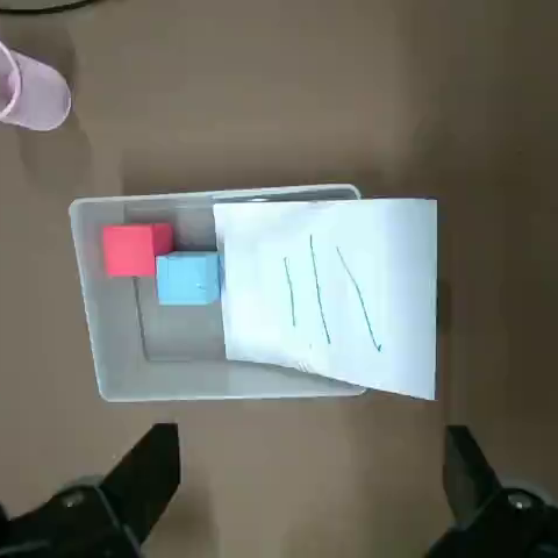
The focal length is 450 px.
[INFO] left or right the paper near (312, 292): left
[INFO] the paper near (312, 292) camera depth (inches): 22
